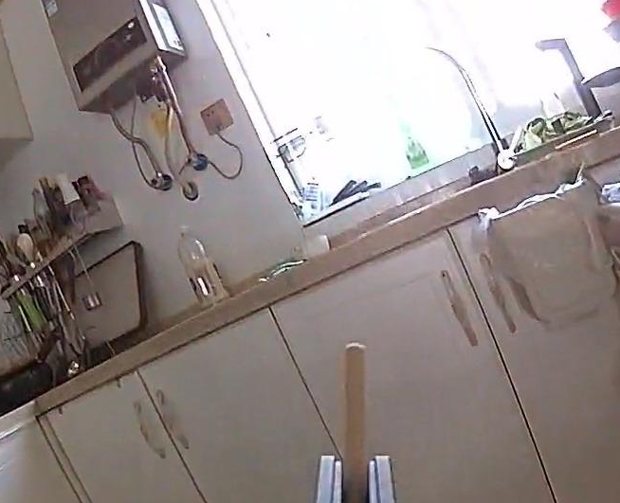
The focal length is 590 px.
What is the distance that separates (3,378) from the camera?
1557 mm

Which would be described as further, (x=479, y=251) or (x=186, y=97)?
(x=186, y=97)

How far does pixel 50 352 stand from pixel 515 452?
1.44 m

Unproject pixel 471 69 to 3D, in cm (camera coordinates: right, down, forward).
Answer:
(43.5, -51.5, 152.4)

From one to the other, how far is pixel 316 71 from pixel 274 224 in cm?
47.5

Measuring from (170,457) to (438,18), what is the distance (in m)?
1.36

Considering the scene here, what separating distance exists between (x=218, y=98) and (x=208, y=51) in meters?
0.16

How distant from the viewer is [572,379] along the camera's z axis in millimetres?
931

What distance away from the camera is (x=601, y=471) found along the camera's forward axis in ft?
3.04

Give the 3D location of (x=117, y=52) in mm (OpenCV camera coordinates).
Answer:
(-576, -605, 1611)

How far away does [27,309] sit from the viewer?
1.82 meters

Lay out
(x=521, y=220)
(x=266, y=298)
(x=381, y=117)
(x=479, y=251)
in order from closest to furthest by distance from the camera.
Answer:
(x=521, y=220), (x=479, y=251), (x=266, y=298), (x=381, y=117)

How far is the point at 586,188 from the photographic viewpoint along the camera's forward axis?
77.2cm

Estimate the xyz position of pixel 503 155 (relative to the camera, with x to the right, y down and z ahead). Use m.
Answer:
(0.443, -0.231, 1.293)

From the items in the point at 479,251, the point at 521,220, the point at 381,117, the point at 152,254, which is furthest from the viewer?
the point at 152,254

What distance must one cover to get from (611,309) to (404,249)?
378 millimetres

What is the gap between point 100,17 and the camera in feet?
5.31

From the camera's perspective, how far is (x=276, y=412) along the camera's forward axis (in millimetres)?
1140

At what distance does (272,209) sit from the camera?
167.3cm

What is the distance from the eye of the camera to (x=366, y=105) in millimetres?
1641

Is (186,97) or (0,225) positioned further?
(0,225)

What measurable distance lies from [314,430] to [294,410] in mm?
56

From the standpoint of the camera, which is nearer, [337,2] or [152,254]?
[337,2]
